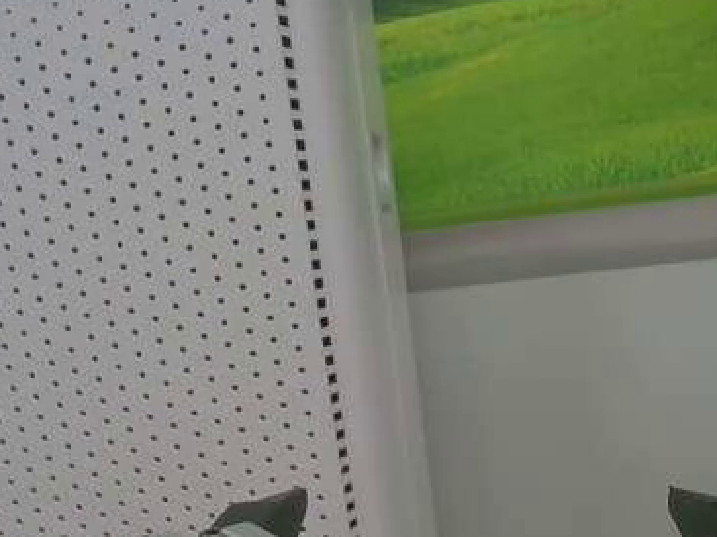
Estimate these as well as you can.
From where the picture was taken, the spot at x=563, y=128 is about 40.1 inches away.
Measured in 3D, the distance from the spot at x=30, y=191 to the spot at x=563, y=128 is 26.7 inches.
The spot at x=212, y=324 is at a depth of 22.3 inches.
